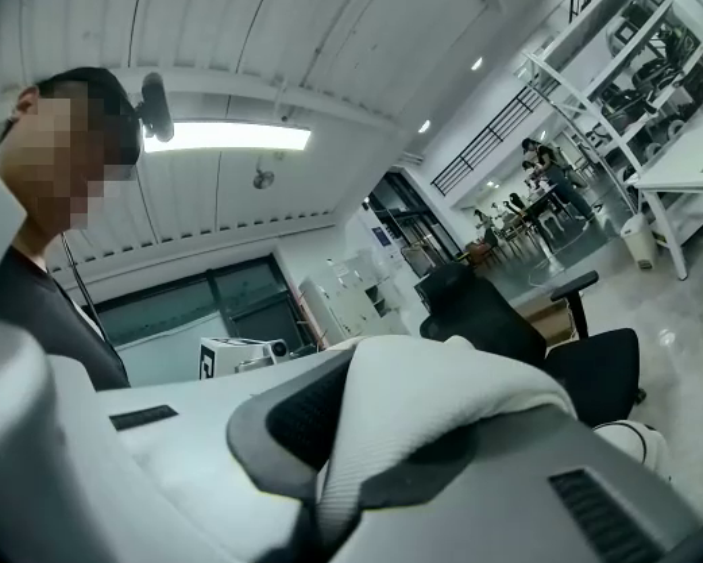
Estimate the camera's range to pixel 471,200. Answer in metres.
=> 5.777 m.
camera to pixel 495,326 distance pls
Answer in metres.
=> 0.755 m.
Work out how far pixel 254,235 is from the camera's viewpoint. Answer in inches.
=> 95.5 in.
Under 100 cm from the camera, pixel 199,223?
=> Nope.
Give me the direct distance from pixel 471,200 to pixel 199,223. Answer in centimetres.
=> 717.6 cm.
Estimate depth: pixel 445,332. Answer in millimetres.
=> 782 mm.
